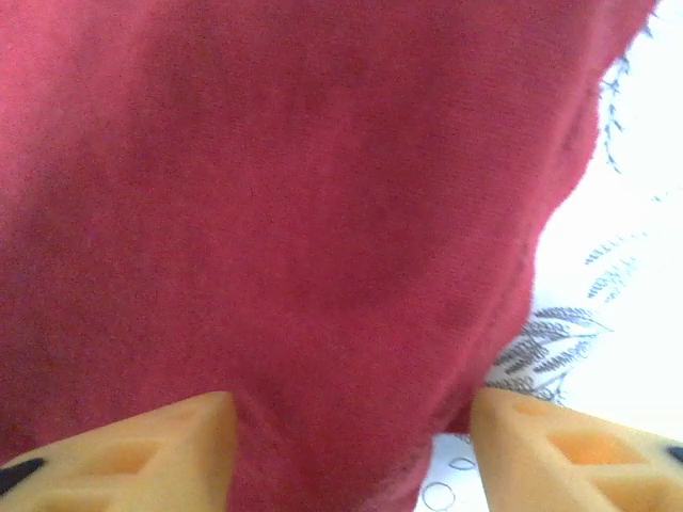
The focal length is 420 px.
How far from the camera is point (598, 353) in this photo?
96 mm

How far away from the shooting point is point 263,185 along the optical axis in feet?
0.356

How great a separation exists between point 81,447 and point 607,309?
0.109 metres

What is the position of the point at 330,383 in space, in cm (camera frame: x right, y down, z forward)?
(-0.4, 3.4, 11.1)

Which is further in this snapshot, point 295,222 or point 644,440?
point 295,222

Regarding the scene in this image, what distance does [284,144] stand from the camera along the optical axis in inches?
4.17

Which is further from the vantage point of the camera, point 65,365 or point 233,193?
point 65,365

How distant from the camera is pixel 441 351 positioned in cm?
10.2

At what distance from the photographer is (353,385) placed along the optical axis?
109mm

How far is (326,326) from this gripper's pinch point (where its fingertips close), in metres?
0.025

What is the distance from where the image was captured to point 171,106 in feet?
0.357

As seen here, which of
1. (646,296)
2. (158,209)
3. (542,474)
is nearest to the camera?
(542,474)

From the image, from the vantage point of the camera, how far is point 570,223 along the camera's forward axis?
0.313 feet

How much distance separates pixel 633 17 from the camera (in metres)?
0.088

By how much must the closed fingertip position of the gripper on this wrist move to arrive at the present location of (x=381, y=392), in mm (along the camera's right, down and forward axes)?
(8, 0, 13)

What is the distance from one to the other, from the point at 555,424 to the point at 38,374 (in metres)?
0.153

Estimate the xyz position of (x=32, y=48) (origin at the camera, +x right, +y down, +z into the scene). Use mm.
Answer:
(-89, -59, 117)

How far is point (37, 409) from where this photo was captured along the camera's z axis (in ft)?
0.450

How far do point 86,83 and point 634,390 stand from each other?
159 millimetres

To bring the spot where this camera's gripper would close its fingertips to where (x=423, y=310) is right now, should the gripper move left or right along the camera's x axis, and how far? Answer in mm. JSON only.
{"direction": "right", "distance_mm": 17}

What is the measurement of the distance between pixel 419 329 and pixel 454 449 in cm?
3.5

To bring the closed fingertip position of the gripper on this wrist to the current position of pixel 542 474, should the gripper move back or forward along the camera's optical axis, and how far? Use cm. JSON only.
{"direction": "back", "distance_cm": 3.2}

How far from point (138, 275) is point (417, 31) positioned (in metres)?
0.104

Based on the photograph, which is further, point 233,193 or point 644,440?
point 233,193

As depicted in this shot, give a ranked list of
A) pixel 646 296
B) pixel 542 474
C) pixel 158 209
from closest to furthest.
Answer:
1. pixel 542 474
2. pixel 646 296
3. pixel 158 209

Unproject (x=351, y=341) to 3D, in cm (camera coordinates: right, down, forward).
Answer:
(0.2, 2.2, 10.9)

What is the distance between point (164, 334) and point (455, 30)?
0.115 metres
